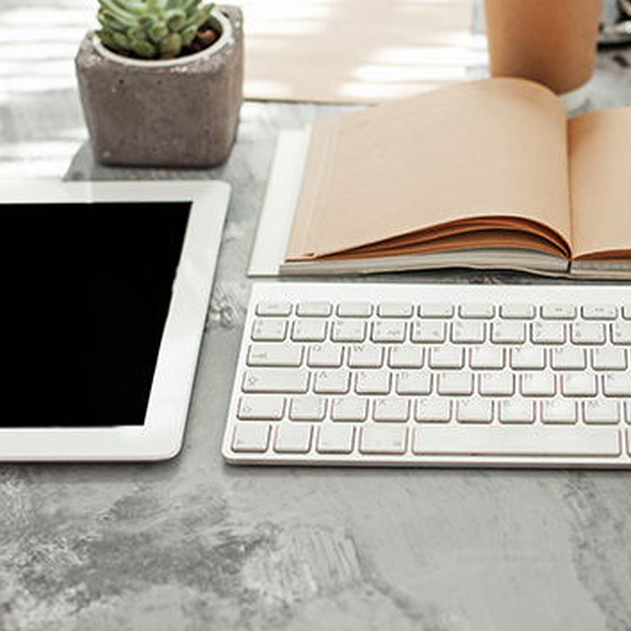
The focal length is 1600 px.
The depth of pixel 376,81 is 100.9 centimeters.
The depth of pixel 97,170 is 93.4 centimeters.
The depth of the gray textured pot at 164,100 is 90.4 centimeters.
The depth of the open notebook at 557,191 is 87.5 centimeters.
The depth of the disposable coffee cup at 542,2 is 91.9 centimeters.
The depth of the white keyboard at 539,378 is 79.7 centimeters.
